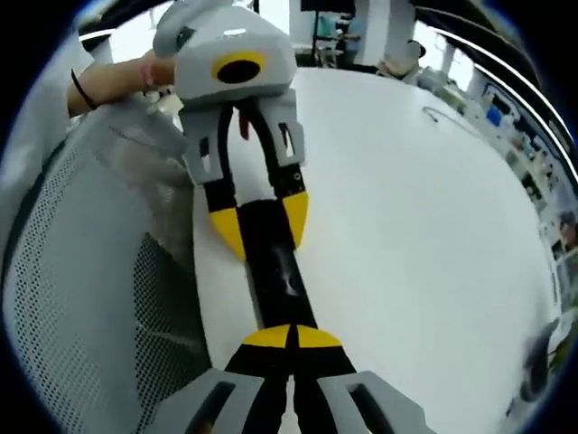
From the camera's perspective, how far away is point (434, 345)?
122 mm

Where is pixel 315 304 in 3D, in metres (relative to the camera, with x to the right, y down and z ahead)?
(0.021, 0.058, 0.148)

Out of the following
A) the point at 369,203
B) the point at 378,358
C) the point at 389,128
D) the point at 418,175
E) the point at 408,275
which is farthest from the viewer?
the point at 389,128

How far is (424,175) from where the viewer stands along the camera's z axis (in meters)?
0.235

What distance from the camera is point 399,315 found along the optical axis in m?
0.141

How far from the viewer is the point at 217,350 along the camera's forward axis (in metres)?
0.126

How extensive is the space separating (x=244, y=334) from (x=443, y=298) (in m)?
0.200

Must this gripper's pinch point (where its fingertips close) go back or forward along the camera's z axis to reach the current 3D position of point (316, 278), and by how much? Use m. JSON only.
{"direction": "forward", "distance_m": 0.032}

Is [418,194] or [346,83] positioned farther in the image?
[346,83]

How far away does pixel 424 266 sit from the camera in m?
0.164

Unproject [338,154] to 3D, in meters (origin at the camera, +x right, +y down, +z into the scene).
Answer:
(0.067, -0.110, 0.244)

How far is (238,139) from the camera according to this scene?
0.258 metres

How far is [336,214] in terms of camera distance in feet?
0.630

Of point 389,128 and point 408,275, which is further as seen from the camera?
point 389,128

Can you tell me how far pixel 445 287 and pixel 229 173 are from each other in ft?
0.785

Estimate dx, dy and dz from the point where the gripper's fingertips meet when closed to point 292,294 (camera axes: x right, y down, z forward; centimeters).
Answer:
(-1.0, -1.1, 0.7)

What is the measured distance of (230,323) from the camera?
13.8cm

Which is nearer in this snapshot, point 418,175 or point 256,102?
point 256,102

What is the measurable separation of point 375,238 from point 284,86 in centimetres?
15.8

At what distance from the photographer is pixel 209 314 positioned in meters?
0.140

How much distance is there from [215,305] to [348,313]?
0.364ft

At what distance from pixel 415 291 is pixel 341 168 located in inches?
6.65

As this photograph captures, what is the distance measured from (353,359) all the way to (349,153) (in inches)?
9.83

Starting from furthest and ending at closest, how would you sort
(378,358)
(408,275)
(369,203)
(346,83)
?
(346,83)
(369,203)
(408,275)
(378,358)

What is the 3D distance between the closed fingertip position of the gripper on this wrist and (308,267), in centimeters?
4.5

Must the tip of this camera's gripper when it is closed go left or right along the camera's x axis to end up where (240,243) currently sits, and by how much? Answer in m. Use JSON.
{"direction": "left", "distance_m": 0.050}

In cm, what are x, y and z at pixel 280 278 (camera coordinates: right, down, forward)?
(-0.7, 3.4, 14.1)
